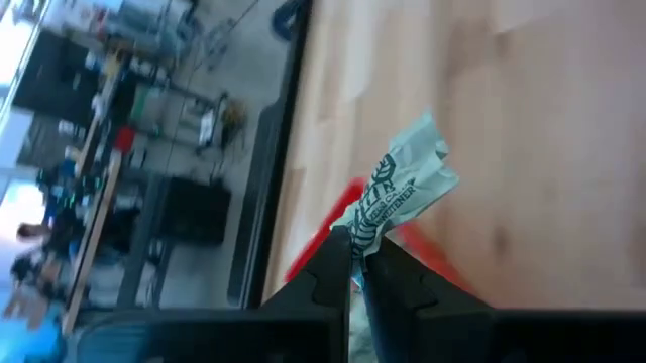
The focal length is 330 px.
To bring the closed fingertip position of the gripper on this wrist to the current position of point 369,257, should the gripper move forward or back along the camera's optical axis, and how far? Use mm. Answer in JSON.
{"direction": "back", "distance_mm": 22}

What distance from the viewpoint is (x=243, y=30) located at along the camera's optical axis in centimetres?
355.6

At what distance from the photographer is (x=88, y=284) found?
8.216 ft

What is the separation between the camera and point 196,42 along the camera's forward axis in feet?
12.460

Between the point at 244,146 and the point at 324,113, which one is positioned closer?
the point at 324,113

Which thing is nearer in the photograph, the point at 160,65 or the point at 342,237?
the point at 342,237

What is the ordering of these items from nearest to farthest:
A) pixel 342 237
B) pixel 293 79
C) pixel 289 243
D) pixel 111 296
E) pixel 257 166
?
pixel 342 237 → pixel 289 243 → pixel 293 79 → pixel 257 166 → pixel 111 296

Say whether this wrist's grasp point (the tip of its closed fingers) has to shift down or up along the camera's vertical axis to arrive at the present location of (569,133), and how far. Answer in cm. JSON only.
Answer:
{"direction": "up", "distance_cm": 4.9}

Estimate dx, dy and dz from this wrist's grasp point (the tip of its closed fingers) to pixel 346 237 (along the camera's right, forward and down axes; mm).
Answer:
(-4, -13, -3)

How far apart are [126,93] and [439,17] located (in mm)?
3120

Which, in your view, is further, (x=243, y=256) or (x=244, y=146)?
(x=244, y=146)

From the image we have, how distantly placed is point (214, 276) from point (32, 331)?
1.550 metres

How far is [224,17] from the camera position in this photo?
387.1cm

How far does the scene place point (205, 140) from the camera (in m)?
3.148

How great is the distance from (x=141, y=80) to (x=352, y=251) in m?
3.311

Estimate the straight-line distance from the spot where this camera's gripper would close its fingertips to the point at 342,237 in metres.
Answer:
0.015

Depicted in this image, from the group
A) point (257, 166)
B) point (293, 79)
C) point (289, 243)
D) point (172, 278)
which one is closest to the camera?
point (289, 243)

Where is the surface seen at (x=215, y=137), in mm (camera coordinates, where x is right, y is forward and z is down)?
(-1051, 3110, -446)

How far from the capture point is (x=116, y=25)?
3.373 meters

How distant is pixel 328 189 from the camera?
35.0 centimetres

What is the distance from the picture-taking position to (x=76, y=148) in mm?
2703

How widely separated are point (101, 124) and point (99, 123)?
1.5cm

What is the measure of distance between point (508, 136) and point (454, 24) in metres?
0.120

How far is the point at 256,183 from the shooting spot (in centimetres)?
238.6

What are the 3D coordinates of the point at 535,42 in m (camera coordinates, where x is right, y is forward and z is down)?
(0.141, 0.218, -0.095)

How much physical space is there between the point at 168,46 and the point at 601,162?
13.929ft

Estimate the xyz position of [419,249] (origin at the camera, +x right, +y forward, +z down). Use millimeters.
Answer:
(54, 189, 38)
